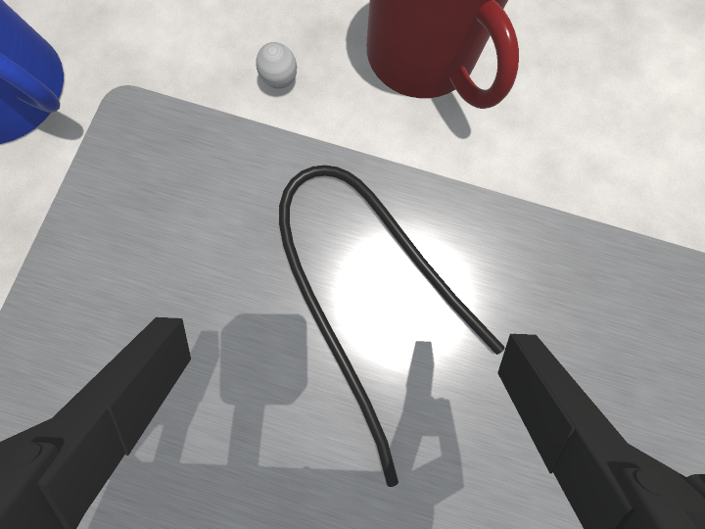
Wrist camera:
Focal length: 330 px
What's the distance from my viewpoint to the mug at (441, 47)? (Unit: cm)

About 18.1 cm.

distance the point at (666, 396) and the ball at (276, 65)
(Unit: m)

About 0.302 m.

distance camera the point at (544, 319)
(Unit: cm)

About 19.9 cm.

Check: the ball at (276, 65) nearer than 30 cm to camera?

Yes.

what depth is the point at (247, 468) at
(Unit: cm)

About 18.2 cm.

